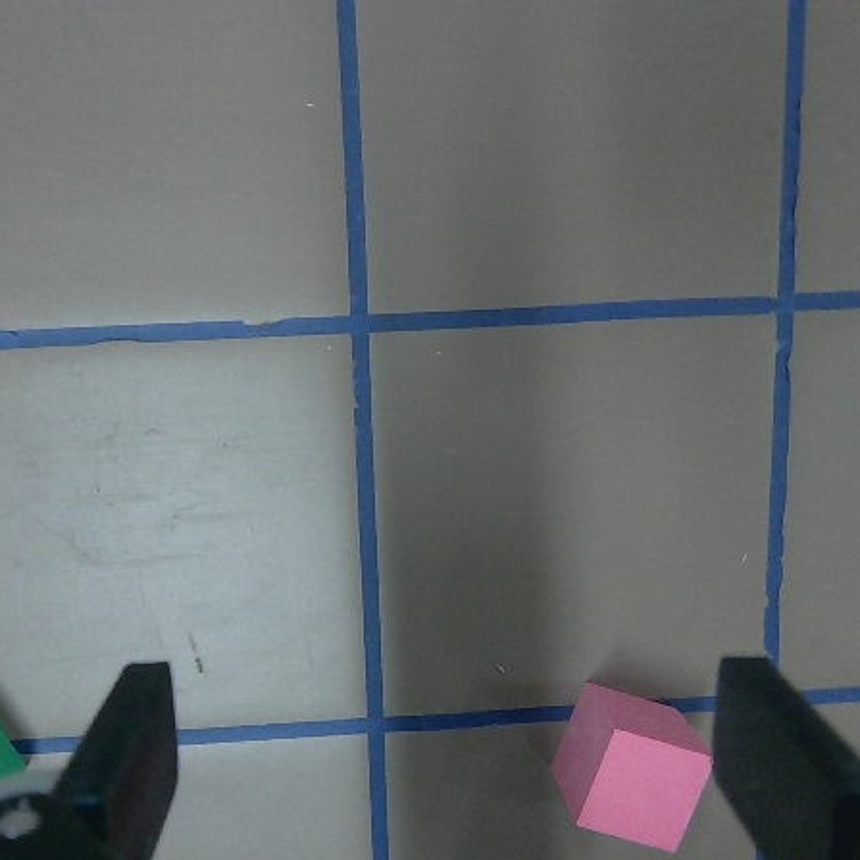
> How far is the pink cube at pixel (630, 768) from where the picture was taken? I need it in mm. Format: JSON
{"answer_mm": 493}
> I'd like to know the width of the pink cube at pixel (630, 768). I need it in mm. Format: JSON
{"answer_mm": 82}
